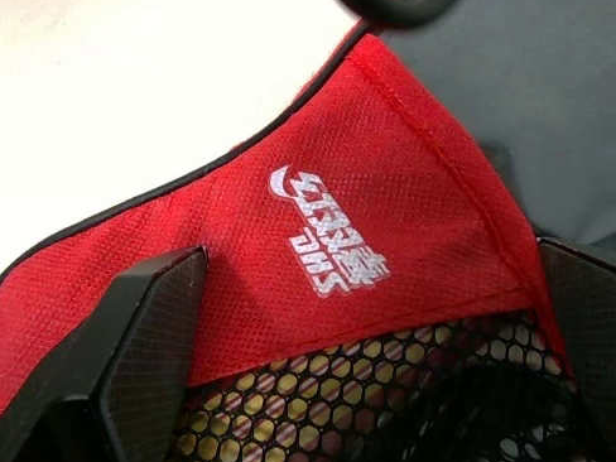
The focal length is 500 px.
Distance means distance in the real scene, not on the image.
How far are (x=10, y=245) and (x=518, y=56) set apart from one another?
0.443 feet

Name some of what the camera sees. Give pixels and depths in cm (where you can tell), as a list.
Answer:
- case [337,231]: 10.5 cm
- mesh pocket [426,407]

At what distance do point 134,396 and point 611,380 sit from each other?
0.072m

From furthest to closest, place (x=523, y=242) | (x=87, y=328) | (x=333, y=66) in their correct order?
(x=333, y=66), (x=523, y=242), (x=87, y=328)

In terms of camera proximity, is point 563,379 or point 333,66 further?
point 333,66

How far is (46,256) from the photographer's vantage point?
0.370 feet

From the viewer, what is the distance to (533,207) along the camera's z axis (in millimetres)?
112

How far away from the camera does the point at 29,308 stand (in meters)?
0.106

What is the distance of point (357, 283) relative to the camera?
0.099 metres

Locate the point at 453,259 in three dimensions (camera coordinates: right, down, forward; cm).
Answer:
(2.9, 0.6, 9.9)

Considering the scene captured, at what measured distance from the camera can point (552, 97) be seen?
117mm

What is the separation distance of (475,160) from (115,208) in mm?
83

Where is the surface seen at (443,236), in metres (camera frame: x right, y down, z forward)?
(0.027, 0.001, 0.099)

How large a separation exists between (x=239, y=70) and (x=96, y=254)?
65mm

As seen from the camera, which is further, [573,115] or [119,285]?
[573,115]

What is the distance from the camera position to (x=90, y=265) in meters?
0.111

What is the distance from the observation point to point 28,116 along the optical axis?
14.7 cm

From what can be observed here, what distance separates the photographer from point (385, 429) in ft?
0.283
